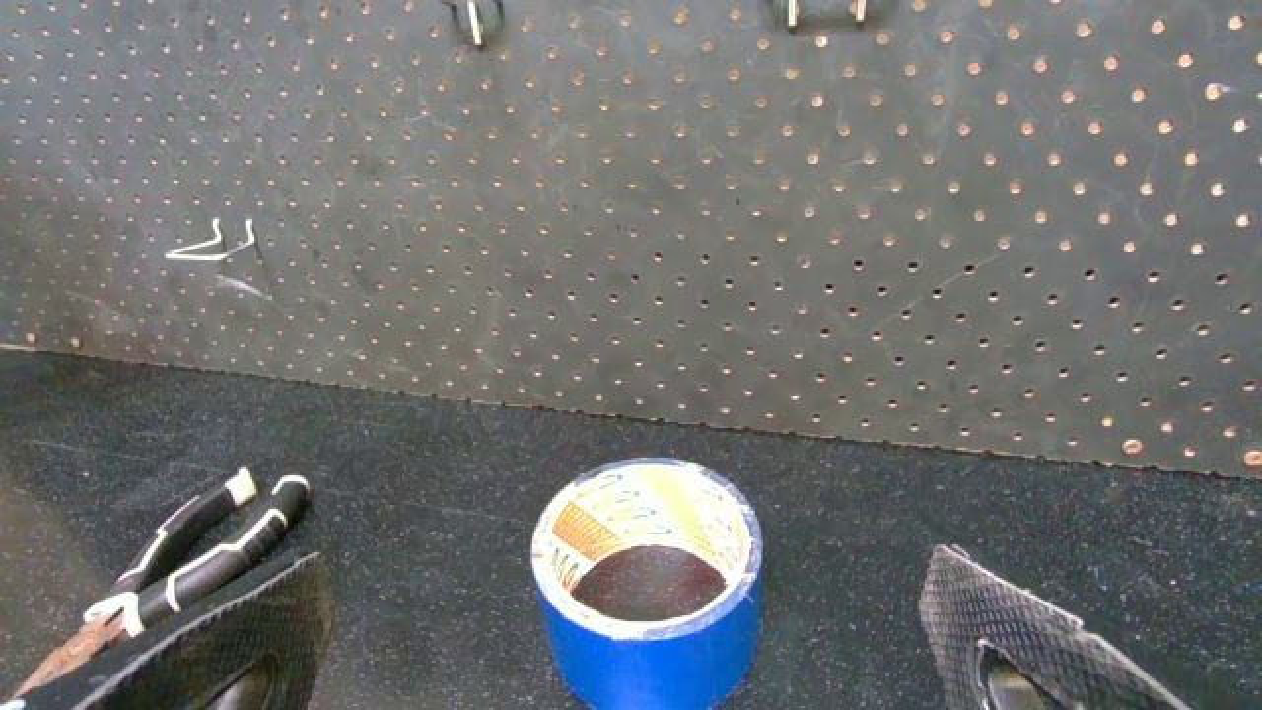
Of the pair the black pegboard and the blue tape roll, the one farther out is the black pegboard.
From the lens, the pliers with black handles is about 30.4 centimeters away.
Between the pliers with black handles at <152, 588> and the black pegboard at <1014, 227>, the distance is 44.1 centimeters.
